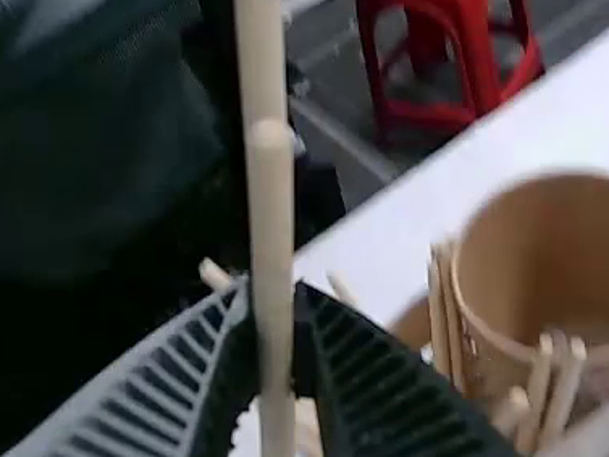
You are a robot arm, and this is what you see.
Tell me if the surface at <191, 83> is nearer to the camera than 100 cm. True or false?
True.

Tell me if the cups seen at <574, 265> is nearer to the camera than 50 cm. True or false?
True.

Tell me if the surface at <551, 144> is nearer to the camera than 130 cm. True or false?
True.

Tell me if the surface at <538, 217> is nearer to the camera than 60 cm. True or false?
True.

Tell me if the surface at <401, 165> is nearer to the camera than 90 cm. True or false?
False.

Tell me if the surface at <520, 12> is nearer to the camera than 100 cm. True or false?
False.

